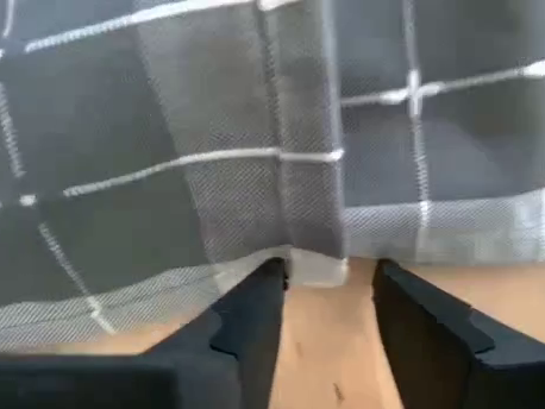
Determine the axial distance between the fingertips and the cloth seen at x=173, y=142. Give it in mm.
~7 millimeters

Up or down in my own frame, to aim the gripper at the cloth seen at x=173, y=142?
Up

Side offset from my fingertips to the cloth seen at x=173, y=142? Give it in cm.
Left by 4.5 centimeters

